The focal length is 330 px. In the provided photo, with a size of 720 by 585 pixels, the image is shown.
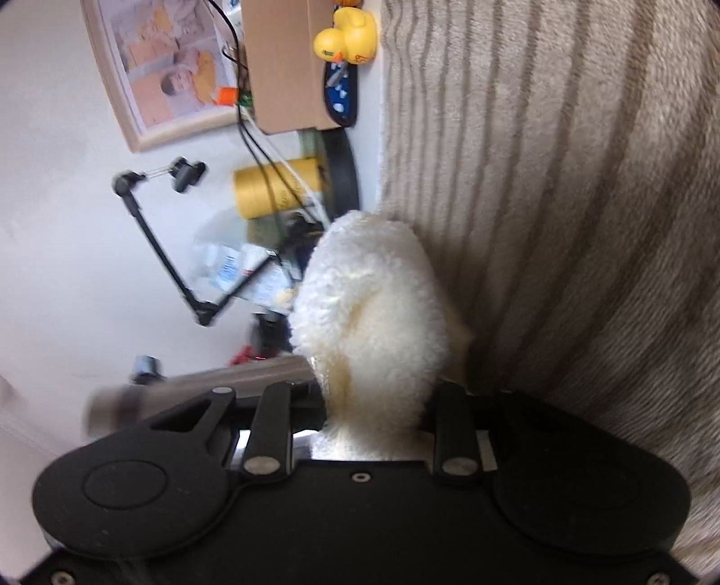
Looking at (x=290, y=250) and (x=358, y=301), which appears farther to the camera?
(x=290, y=250)

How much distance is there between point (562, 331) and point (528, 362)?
24 millimetres

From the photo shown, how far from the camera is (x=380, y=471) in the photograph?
5.7 cm

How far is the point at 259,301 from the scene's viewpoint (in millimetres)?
496

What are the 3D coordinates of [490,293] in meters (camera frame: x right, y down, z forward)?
(0.051, 0.001, 0.126)

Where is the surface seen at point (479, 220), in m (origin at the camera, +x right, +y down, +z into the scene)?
(0.046, -0.027, 0.123)

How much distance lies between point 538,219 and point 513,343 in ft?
0.16

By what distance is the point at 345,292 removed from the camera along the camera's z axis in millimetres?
99

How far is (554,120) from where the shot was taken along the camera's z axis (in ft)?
0.23

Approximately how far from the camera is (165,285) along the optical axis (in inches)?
25.78

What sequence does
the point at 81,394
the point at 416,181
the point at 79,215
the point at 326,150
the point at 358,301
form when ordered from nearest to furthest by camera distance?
the point at 358,301
the point at 416,181
the point at 326,150
the point at 79,215
the point at 81,394

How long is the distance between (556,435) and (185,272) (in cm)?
49.6

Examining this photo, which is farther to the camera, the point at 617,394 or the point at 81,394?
the point at 81,394

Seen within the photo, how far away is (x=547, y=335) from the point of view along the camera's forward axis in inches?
3.66

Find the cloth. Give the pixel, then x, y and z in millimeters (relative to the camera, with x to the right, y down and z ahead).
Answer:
(371, 314), at (3, 7, 97)

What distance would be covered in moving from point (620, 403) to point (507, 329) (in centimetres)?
5.7

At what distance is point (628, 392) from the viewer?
60mm

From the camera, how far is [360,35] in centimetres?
17.3
